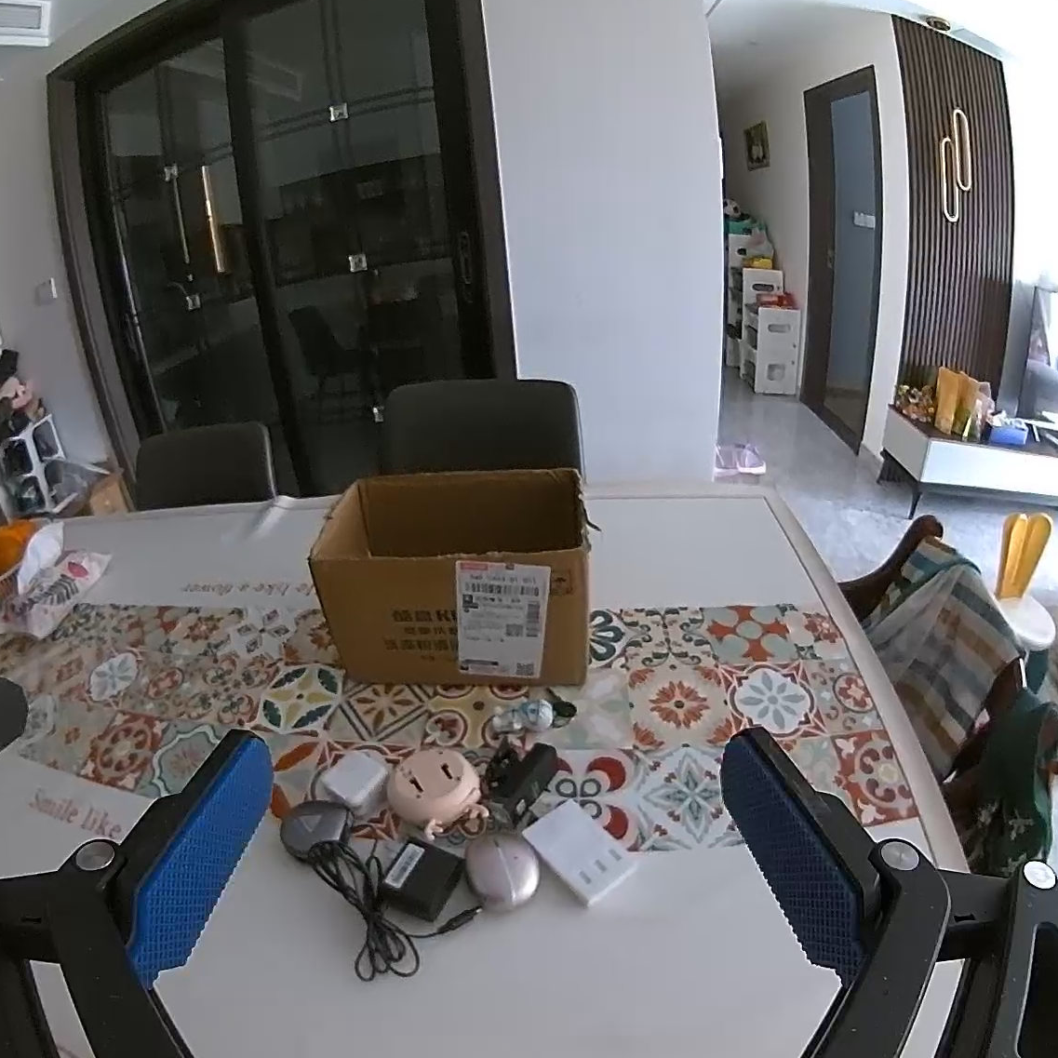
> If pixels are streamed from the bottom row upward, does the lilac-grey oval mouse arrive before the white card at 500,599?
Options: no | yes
yes
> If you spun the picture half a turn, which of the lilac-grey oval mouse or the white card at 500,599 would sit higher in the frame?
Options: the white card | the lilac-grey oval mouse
the lilac-grey oval mouse
